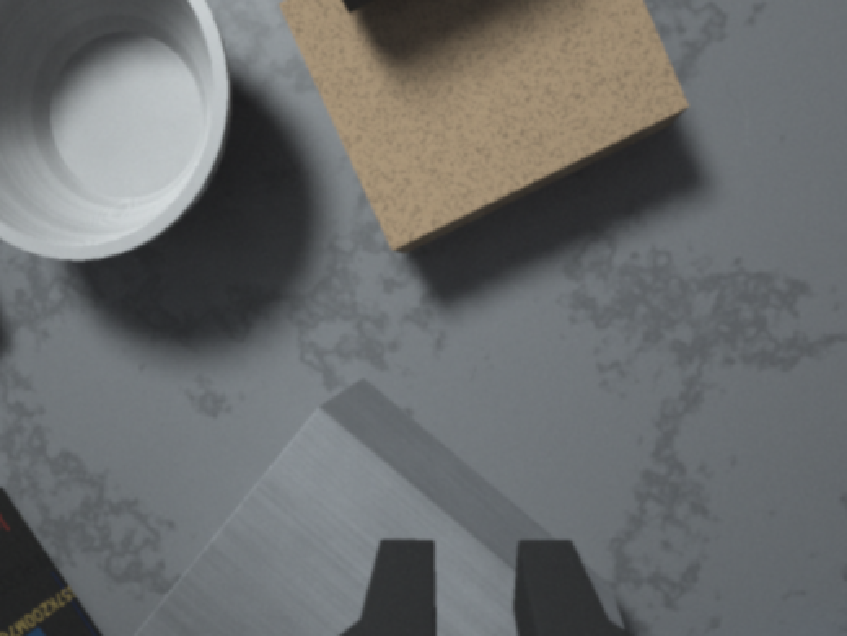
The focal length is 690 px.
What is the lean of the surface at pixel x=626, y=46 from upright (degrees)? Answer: 90
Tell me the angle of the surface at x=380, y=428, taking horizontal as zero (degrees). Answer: 90
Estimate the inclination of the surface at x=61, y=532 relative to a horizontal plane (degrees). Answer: 0
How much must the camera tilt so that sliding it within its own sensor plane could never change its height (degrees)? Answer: 8
